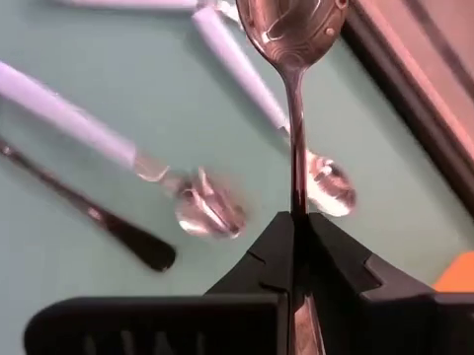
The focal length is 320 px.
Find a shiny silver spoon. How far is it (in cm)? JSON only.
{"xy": [210, 212], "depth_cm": 19.0}
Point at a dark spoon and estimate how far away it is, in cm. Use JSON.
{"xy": [153, 250], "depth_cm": 17.9}
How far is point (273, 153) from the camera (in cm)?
20.6
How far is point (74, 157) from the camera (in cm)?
17.5
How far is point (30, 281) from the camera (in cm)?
16.2
